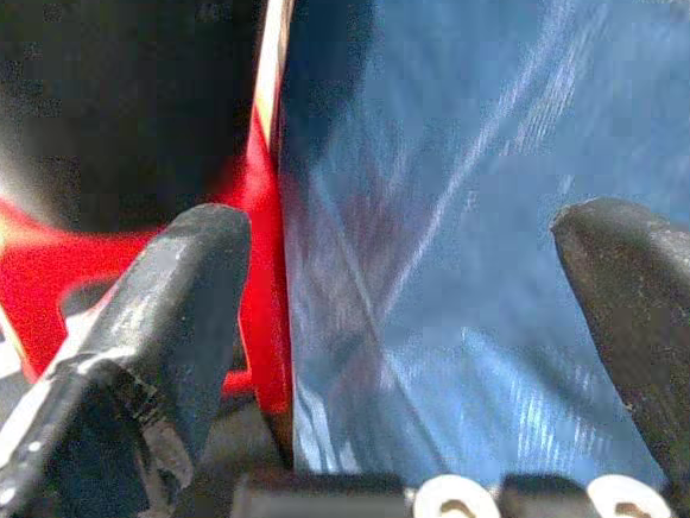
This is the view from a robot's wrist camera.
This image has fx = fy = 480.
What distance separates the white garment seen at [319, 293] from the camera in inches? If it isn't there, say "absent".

absent

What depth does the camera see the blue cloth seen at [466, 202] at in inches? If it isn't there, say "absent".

approximately 8.1 inches

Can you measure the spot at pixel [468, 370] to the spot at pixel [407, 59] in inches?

approximately 5.9 inches

